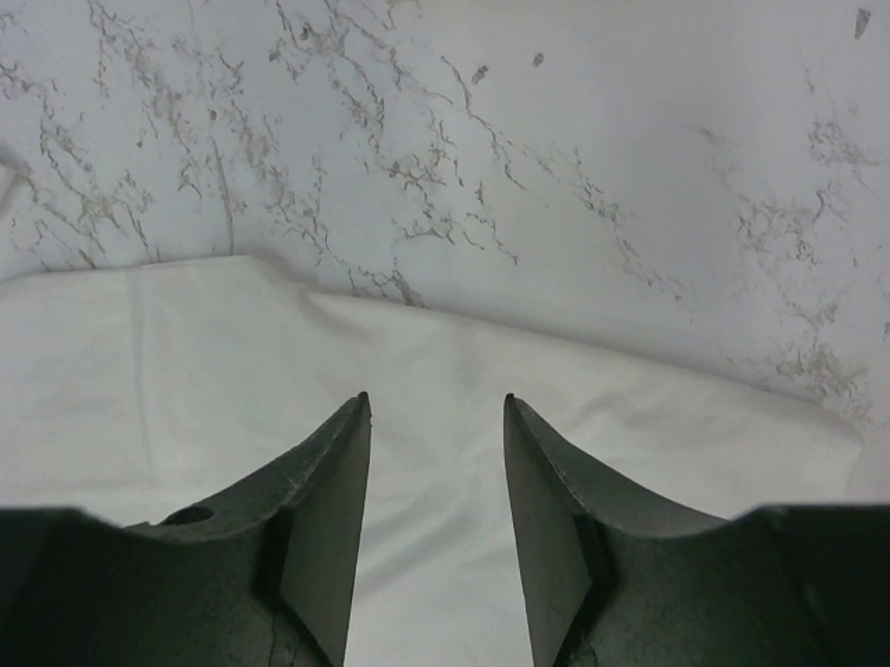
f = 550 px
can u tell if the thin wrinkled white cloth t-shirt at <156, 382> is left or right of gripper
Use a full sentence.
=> In this image, the thin wrinkled white cloth t-shirt at <156, 382> sits on the gripper's left.
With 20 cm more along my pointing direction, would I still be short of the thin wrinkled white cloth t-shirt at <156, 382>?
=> No.
